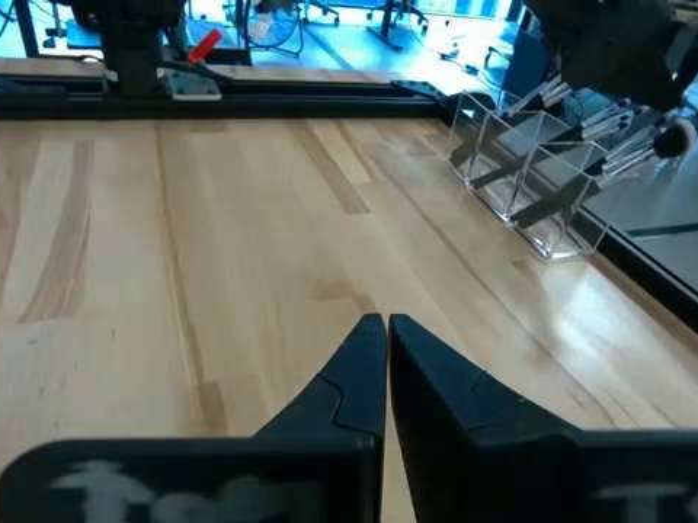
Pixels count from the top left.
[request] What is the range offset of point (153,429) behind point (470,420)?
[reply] 6.4 inches
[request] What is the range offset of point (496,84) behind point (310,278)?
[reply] 120.3 inches
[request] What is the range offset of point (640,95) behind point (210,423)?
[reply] 3.1 inches
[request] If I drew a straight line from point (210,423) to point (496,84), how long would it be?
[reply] 142.1 inches
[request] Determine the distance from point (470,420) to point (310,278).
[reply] 10.7 inches
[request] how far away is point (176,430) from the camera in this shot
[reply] 8.9 inches
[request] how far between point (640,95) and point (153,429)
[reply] 14.0 inches
